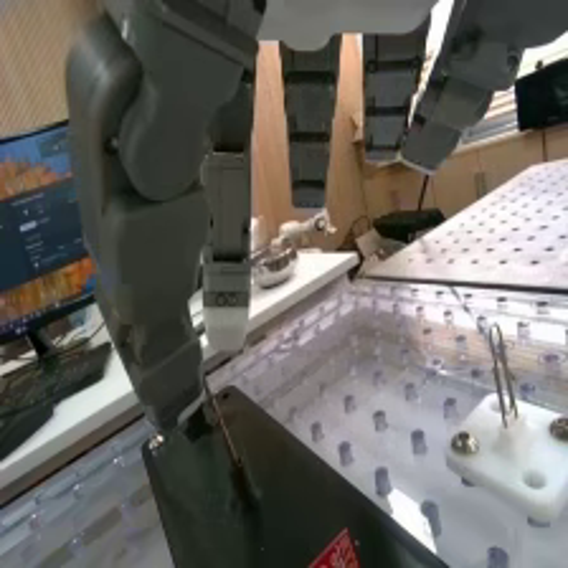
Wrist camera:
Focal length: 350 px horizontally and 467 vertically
Find the difference in distance from the camera, point (523, 122) versus the black plate at (297, 488).
=> 201.0 centimeters
Next: point (280, 201) or the white block at (513, 450), which is closer to the camera?
=> the white block at (513, 450)
Point (419, 528) vs point (374, 442): is the first one farther from the camera?
=> no
What's the depth to point (107, 508)?
=> 20.1 centimeters
Please tell me the depth of point (57, 503) as seen from the camera.
=> 22.2 centimeters
